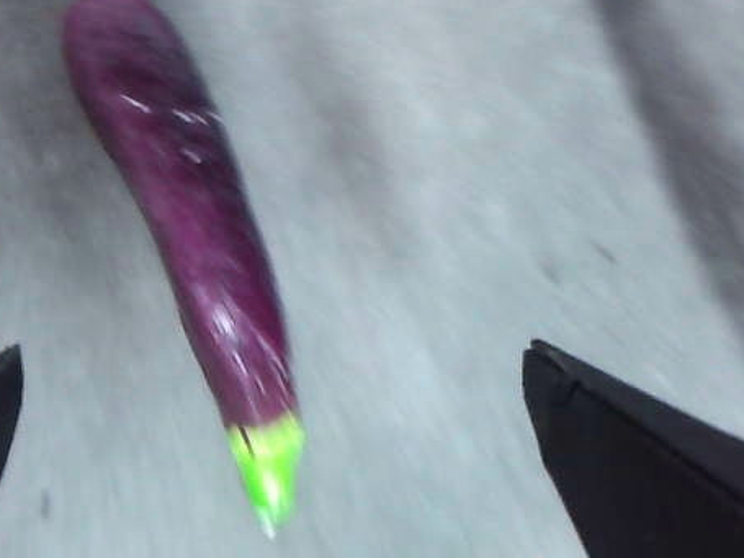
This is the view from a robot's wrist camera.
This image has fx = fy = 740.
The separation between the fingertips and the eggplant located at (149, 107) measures 12 cm.
